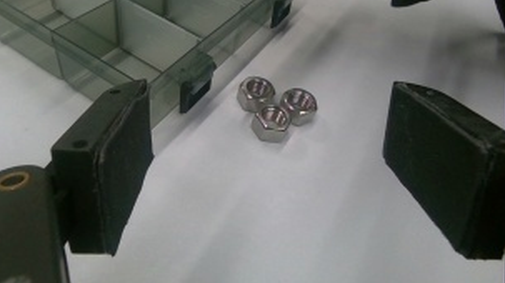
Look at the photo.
Ignore everything else; how wide is the steel nut at [272, 119]? [millimetres] Number only.
Answer:
21
How far away from the viewer does the steel nut at [272, 119] sit? [millimetres] Number only.
Answer:
212
